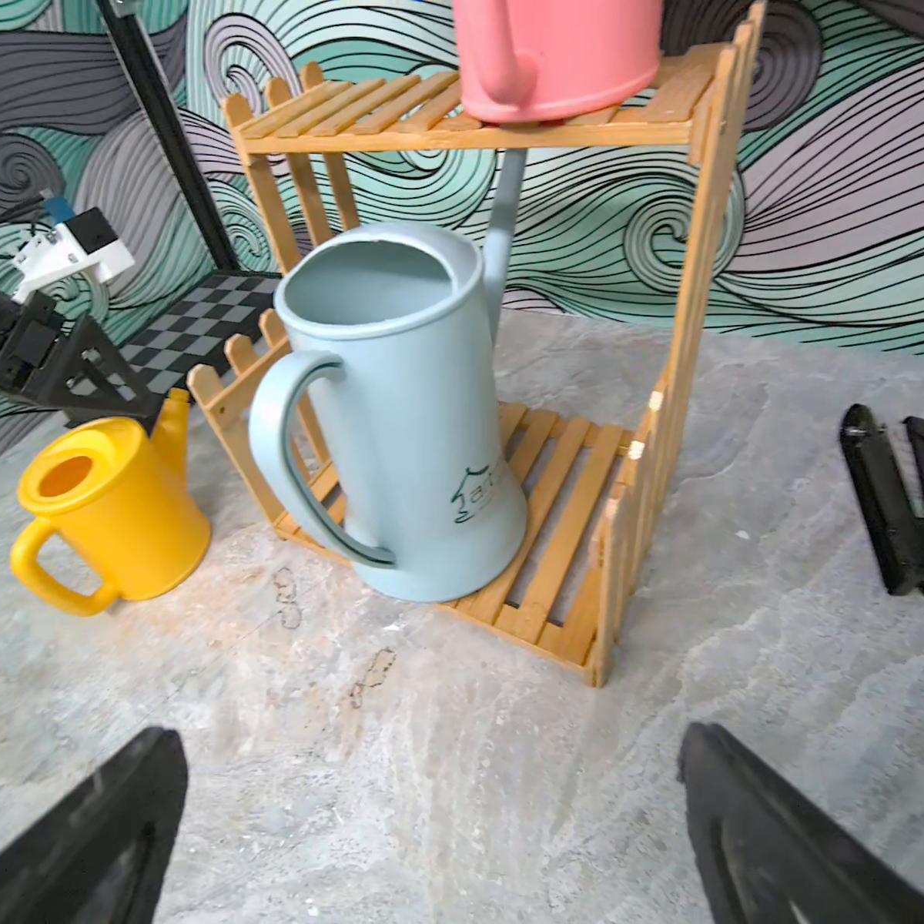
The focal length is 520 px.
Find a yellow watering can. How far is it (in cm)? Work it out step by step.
Position in the image: (115, 511)
Edges: (83, 425), (133, 600)
Span in pixels = √((133 − 83)² + (600 − 425)²) = 182 px
Physical span ≈ 14.2 cm
Depth = focal length × physical span ÷ span in pixels = 520 × 14.2 ÷ 182 = 40.6 cm
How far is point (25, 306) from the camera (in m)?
0.372
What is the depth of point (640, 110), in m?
0.225
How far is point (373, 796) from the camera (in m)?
0.316
